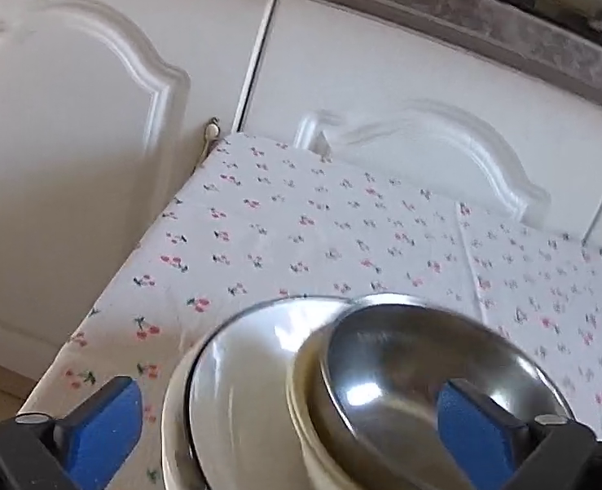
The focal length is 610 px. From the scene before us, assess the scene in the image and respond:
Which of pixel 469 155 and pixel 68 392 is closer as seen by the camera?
pixel 68 392

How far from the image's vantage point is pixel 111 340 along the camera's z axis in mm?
214

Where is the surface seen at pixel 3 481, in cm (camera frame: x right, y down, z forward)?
(-4.5, 3.5, 7.8)

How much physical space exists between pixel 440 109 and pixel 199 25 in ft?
0.751

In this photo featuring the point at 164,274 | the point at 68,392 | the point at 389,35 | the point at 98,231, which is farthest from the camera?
the point at 98,231

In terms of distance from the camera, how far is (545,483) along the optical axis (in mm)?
77

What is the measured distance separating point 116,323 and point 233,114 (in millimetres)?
358

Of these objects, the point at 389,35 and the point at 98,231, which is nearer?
the point at 389,35

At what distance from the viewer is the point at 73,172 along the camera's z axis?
592mm

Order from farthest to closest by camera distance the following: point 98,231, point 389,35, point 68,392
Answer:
point 98,231 → point 389,35 → point 68,392

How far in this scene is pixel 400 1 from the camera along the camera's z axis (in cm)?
48.4

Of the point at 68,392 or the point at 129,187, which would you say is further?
the point at 129,187

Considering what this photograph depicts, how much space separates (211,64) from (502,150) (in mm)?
279

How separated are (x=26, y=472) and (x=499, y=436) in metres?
0.083

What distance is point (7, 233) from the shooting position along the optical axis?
0.636 meters

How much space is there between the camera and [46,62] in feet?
1.773

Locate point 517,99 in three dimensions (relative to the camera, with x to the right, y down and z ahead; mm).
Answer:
(196, -132, 515)

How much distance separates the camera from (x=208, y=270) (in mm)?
275

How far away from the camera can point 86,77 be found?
544mm

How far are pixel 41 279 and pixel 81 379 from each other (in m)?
0.518

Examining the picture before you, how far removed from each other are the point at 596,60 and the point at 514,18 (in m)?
0.088

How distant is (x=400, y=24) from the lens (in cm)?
49.7

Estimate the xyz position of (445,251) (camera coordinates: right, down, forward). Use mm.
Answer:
(94, 4, 389)
